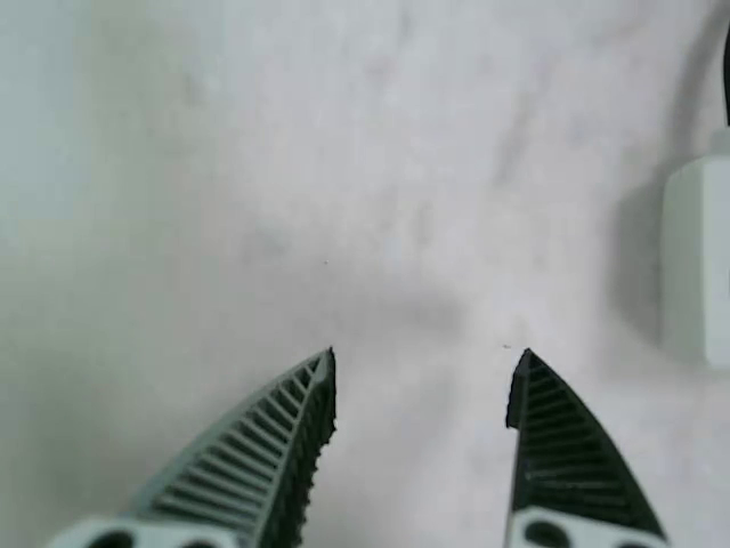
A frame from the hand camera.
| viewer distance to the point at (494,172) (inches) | 5 |
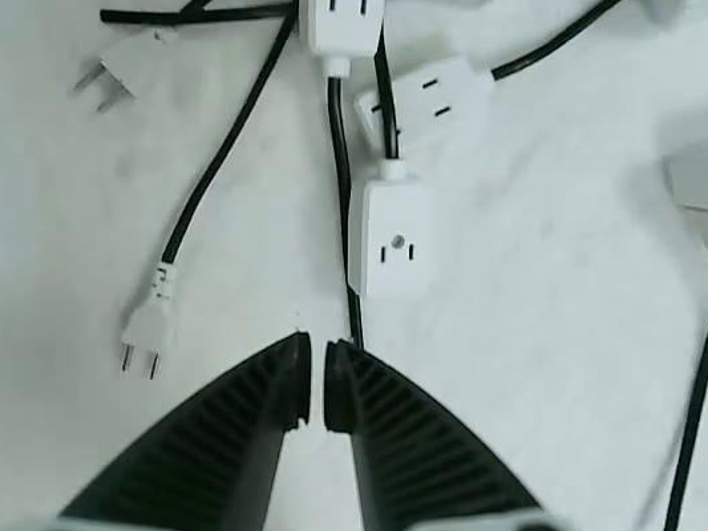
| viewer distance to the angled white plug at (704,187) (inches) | 10 |
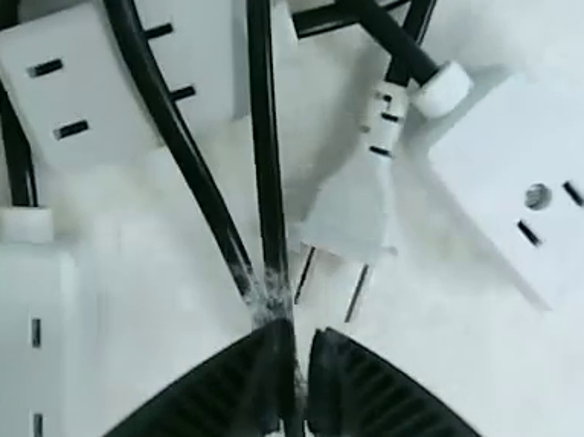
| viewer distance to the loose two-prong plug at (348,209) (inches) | 6 |
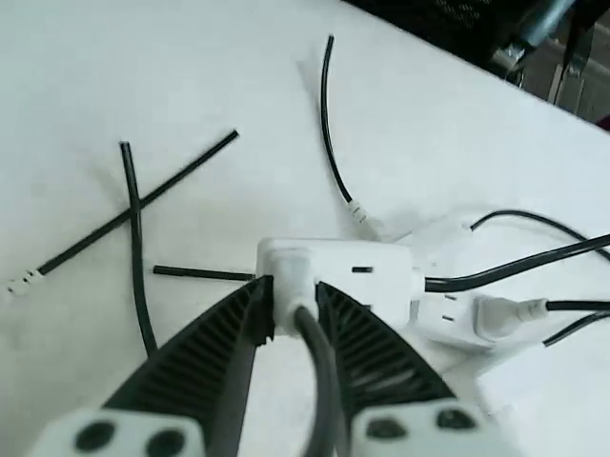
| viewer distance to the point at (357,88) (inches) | 13 |
